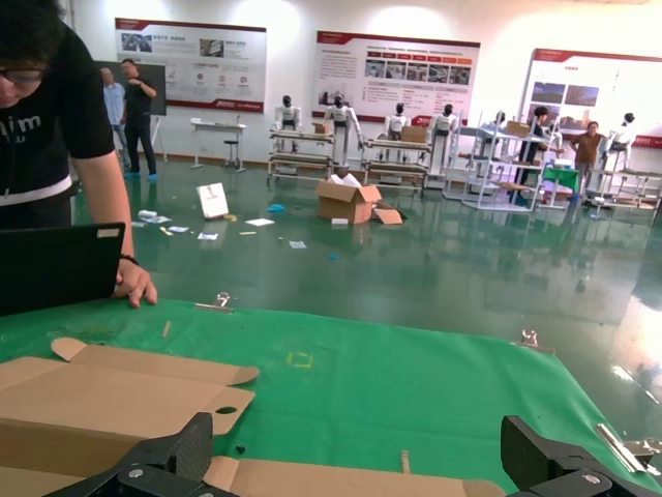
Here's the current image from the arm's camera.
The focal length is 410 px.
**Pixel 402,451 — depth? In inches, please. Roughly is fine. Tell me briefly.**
19 inches or so.

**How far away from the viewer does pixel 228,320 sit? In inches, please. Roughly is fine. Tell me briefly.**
Pixel 228,320 sits about 29 inches away.

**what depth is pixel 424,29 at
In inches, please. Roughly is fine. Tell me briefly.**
It's about 189 inches away.

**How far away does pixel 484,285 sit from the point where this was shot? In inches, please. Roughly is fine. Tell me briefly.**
Roughly 113 inches from the viewpoint.

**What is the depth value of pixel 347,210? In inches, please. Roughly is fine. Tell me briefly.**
About 163 inches from the camera.

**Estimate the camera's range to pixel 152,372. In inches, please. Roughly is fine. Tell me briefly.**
Maybe 22 inches.

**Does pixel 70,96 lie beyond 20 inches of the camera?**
Yes

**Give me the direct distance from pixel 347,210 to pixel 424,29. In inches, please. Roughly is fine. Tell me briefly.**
Looks like 99 inches.

